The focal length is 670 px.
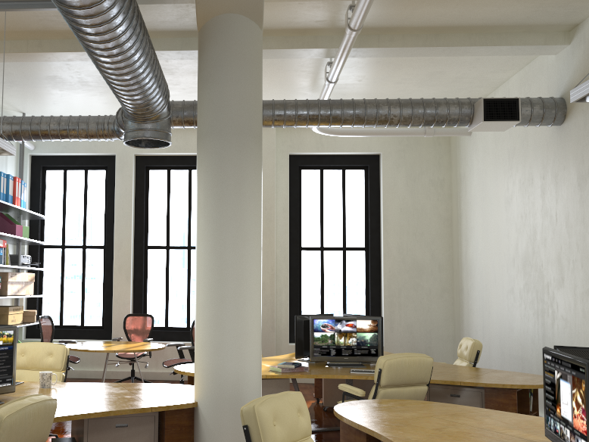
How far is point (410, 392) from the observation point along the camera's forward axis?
638cm

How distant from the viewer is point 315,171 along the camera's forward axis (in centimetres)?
1988

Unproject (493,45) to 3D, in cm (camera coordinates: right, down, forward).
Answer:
(215, -193, 784)

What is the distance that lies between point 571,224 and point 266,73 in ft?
13.4

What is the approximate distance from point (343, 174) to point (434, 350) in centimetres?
339

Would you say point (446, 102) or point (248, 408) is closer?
point (248, 408)

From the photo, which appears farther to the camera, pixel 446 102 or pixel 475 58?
pixel 475 58

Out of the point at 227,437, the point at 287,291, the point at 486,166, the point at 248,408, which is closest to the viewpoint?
the point at 248,408

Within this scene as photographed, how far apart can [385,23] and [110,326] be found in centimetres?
707

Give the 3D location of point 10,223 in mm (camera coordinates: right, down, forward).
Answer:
(-4407, 36, 9942)

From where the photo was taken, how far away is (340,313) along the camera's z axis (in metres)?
19.7

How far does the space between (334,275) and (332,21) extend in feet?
42.8

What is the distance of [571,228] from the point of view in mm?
7818

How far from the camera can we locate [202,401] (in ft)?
16.3

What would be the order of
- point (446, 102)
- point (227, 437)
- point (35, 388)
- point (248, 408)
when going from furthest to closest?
point (446, 102) → point (35, 388) → point (227, 437) → point (248, 408)

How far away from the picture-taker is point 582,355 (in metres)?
4.06

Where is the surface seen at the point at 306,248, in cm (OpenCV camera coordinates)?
(20, 49, 1204)

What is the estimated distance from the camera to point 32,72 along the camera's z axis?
857cm

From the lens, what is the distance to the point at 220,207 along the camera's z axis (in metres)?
5.04

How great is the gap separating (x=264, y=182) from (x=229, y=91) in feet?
21.1

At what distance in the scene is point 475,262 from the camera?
1081 centimetres

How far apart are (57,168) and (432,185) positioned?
21.9 ft

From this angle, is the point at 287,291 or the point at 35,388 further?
the point at 287,291
